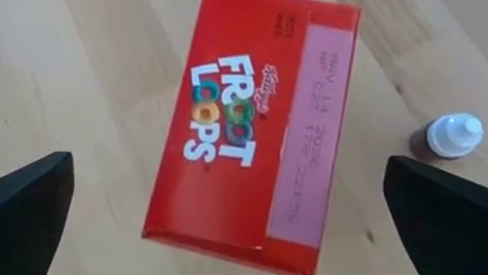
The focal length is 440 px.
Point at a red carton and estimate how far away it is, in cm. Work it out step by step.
Location: (241, 193)
Edges: (176, 106), (336, 146)
Apparent size = √((336 − 176)² + (146 − 106)²) = 165 px
Actual size ≈ 4.1 cm
Depth = focal length × actual size ÷ apparent size = 440 × 4.1 ÷ 165 = 10.9 cm
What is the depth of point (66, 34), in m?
0.266
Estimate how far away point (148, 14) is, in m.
0.261
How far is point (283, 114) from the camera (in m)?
0.108
